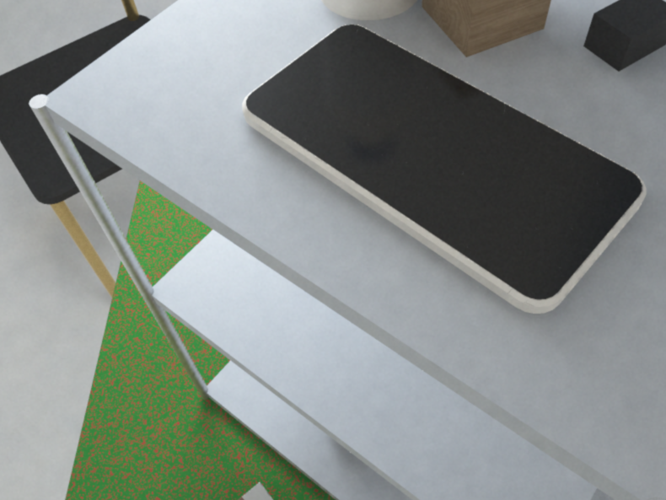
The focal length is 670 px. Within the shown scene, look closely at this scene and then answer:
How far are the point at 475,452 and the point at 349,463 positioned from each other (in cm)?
19.9

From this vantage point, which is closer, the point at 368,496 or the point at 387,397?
the point at 387,397

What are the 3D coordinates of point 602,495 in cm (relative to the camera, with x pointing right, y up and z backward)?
(22.1, -20.1, -54.8)

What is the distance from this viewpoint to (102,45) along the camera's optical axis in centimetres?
156.0

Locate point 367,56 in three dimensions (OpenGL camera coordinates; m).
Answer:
(0.016, 0.088, -0.304)

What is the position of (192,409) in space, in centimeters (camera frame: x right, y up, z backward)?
(-12.9, -14.6, -61.1)

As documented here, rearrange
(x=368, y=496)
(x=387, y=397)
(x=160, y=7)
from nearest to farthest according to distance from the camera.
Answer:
1. (x=387, y=397)
2. (x=368, y=496)
3. (x=160, y=7)

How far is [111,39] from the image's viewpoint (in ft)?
5.156

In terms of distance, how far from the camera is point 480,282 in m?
0.242

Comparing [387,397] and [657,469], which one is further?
[387,397]

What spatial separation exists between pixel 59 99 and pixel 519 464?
1.021ft

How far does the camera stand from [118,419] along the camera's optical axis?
60.9 cm

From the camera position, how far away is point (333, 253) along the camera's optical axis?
0.255 metres

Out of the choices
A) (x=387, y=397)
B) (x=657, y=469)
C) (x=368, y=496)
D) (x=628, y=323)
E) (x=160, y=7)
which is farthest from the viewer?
(x=160, y=7)

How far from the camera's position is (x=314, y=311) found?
44.3 centimetres

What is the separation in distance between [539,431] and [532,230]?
7.3cm

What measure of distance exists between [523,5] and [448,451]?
0.244 meters

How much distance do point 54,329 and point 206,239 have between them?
4.441 feet

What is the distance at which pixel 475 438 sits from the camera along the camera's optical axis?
39.1 cm

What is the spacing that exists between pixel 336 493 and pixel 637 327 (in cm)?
37.6

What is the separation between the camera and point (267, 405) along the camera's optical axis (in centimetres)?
59.4

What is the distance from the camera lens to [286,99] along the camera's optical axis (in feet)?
0.956

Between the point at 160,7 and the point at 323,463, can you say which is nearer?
the point at 323,463
